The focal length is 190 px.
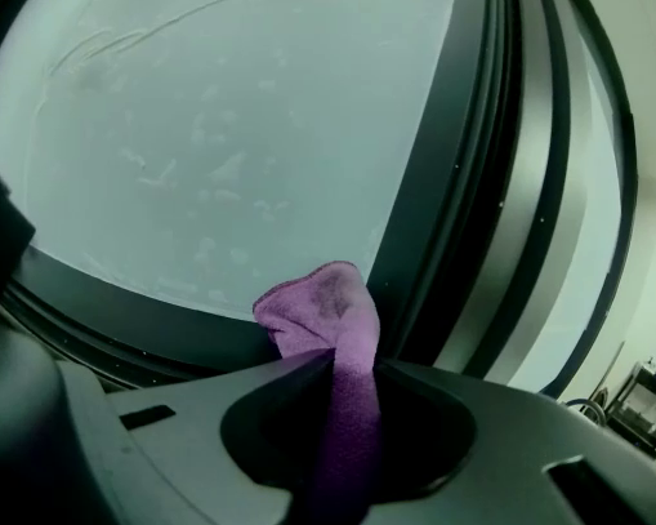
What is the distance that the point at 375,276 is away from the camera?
0.472 feet

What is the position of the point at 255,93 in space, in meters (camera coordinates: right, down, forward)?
(-0.051, -0.108, 0.101)

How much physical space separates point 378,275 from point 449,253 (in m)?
0.06

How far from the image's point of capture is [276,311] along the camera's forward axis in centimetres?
13.7

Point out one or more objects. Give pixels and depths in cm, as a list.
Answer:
- upright post (517, 187): 5.9 cm
- purple cloth (329, 305): 12.8 cm

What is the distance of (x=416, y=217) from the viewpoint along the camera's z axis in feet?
0.35

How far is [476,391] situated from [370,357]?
0.183 ft

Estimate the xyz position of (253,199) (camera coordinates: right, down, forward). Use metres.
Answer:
(-0.050, -0.041, 0.124)

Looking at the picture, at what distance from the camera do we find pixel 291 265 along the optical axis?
14.3cm

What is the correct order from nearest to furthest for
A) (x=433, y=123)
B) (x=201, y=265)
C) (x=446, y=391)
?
1. (x=446, y=391)
2. (x=433, y=123)
3. (x=201, y=265)

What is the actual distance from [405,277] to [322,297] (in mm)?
56

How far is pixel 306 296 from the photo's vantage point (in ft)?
0.44

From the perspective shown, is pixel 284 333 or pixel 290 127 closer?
pixel 290 127

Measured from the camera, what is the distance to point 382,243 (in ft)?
0.47

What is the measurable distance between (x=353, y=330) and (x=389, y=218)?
0.09 metres

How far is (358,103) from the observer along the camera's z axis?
11.1 cm

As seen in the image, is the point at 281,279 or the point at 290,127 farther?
the point at 281,279

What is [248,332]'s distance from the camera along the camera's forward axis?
0.496 ft
